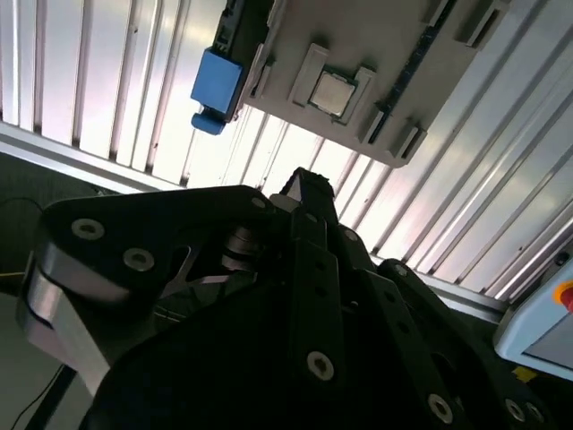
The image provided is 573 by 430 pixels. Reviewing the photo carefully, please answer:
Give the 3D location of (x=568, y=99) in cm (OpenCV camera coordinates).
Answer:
(26.7, -10.6, 33.2)

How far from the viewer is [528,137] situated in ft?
1.15

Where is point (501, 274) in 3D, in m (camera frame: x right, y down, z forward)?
(0.273, 0.078, 0.442)

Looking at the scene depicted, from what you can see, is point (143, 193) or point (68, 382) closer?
point (143, 193)

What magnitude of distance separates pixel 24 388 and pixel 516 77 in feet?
5.76

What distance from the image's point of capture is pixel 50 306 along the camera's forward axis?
7.5 cm

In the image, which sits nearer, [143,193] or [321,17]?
[143,193]

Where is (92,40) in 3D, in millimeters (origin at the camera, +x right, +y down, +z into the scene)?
(-177, -158, 323)

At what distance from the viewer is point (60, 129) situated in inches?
14.53

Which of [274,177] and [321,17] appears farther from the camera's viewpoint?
[274,177]

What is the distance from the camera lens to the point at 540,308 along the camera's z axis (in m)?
0.41

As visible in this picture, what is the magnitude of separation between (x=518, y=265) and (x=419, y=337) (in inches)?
16.92

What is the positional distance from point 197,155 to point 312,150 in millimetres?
122

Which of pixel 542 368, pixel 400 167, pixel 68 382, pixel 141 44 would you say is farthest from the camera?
pixel 68 382

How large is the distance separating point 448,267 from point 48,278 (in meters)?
0.45

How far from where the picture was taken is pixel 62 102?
0.35 meters

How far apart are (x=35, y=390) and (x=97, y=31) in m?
1.52

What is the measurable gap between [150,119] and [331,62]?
18.8 cm

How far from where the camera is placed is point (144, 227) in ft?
0.28

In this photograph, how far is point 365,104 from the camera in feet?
1.09

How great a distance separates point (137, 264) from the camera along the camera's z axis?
0.07m

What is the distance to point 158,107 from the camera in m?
0.35

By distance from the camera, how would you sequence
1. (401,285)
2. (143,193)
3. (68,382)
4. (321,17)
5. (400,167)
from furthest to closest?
1. (68,382)
2. (400,167)
3. (321,17)
4. (401,285)
5. (143,193)
